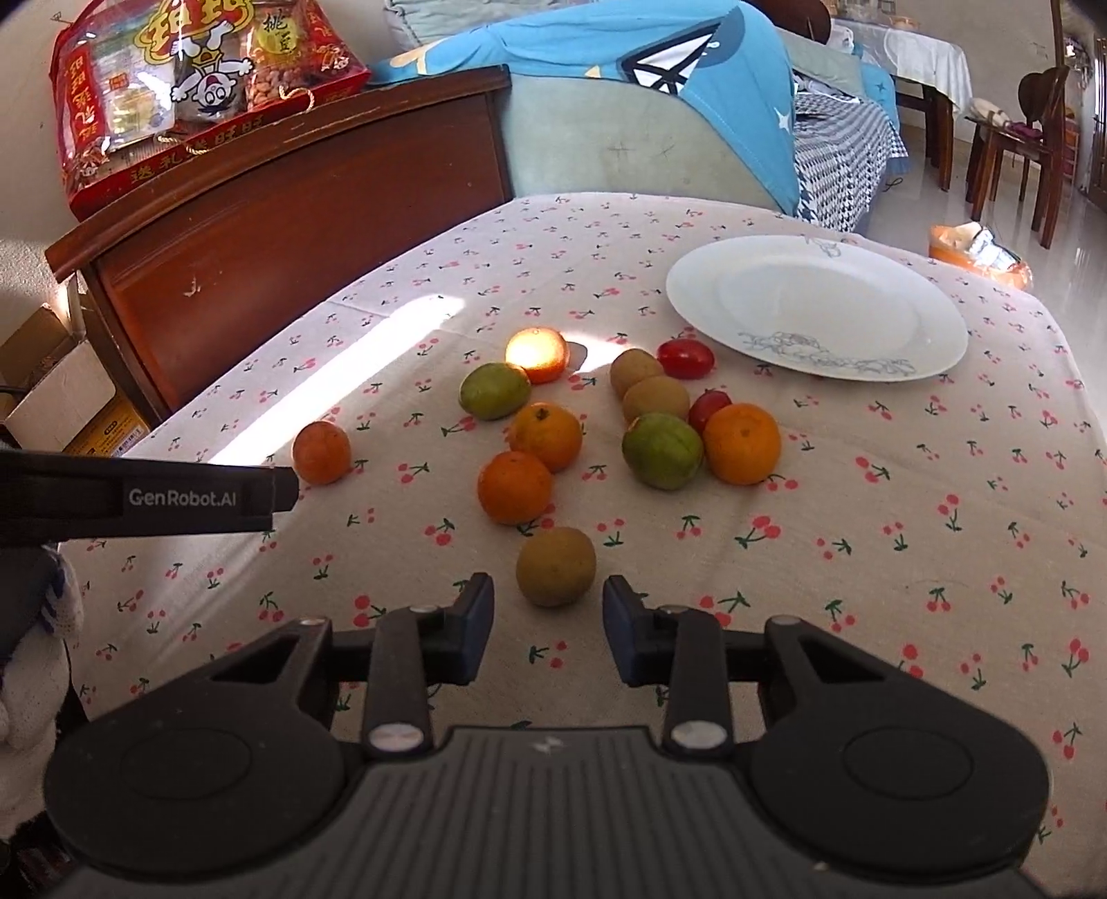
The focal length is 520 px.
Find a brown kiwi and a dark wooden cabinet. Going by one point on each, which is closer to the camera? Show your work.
Brown kiwi: at (555, 566), depth ≈ 16.9 cm
Dark wooden cabinet: at (290, 229), depth ≈ 36.5 cm
Comparison: 16.9 < 36.5
Closer to the camera: brown kiwi
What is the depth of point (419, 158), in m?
0.440
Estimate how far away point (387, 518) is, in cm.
22.0
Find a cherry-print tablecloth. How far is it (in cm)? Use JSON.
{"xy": [899, 553], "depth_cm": 16.6}
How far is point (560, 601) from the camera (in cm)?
17.1
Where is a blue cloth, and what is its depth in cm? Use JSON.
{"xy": [623, 75], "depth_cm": 39.3}
